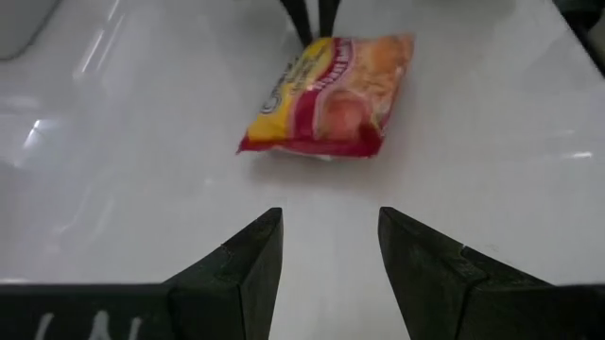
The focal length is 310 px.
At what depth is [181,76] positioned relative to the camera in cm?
31.7

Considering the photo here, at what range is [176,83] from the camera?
31.3 cm

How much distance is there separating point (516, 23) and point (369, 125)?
230 millimetres

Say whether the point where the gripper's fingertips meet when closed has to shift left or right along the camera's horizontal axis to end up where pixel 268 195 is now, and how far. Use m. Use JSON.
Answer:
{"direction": "left", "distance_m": 0.038}

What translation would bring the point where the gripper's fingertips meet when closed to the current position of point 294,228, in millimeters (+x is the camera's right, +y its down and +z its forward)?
(-18, 21, 114)

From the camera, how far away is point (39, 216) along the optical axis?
0.824ft

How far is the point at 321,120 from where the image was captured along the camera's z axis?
21.2cm

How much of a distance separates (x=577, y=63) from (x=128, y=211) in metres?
0.41

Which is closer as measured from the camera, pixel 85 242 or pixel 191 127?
pixel 85 242

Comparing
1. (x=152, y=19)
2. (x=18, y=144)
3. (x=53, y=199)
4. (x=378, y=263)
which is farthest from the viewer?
(x=152, y=19)

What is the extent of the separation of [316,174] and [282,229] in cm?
14.3

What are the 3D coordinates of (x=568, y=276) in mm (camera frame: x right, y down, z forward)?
(164, 64, 189)

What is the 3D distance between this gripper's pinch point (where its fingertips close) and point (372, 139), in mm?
110

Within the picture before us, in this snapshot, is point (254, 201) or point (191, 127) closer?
point (254, 201)

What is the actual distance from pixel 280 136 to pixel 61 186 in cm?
20.3

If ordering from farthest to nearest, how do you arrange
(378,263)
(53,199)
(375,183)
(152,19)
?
(152,19) > (53,199) > (375,183) > (378,263)

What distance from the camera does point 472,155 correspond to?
0.779 ft

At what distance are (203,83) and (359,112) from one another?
0.18m

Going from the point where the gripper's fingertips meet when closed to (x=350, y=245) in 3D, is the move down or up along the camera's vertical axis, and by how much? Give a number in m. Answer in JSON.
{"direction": "down", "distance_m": 0.031}

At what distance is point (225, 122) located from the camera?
0.28 meters

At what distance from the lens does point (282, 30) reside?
338 mm

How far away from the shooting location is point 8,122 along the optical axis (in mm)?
311

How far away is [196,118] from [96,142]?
0.10m

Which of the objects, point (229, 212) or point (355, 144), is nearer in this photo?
point (355, 144)

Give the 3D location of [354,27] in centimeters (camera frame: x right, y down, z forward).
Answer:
(5.3, -15.6, 32.7)

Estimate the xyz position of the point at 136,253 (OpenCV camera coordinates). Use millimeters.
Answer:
(-125, 60, 226)

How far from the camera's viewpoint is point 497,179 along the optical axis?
225 mm
